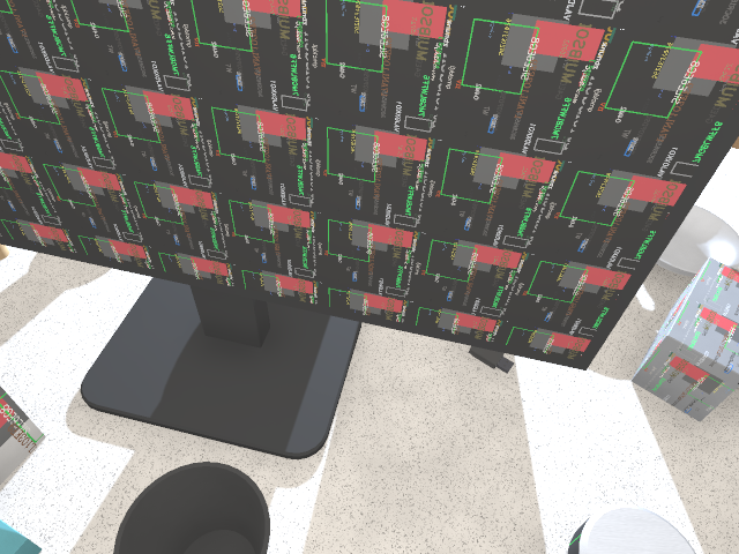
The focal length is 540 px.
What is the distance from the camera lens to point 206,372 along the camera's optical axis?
47.4 centimetres

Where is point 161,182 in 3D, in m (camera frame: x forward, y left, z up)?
(0.352, 0.137, 0.062)

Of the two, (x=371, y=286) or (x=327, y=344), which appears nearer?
(x=371, y=286)

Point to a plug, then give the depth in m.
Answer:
[492, 358], 0.499 m

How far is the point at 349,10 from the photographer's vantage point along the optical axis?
244 mm

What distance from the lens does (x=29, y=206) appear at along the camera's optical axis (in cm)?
40.2

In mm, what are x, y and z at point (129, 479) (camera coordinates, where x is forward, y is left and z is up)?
(418, 187, -158)

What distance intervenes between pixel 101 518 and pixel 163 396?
100 millimetres

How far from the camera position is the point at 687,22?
0.217m

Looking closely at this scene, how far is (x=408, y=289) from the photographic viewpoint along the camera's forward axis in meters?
0.373

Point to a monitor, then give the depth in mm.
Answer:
(352, 181), 315 mm

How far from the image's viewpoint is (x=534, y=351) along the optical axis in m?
0.391

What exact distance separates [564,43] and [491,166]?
0.233 feet

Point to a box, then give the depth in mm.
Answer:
(696,344), 441 mm

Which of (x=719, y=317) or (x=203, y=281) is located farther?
(x=719, y=317)

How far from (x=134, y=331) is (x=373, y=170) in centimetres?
31.4

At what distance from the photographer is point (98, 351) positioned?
49.4cm

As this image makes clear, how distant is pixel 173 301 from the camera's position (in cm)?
52.4

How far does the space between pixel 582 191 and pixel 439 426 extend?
0.832ft
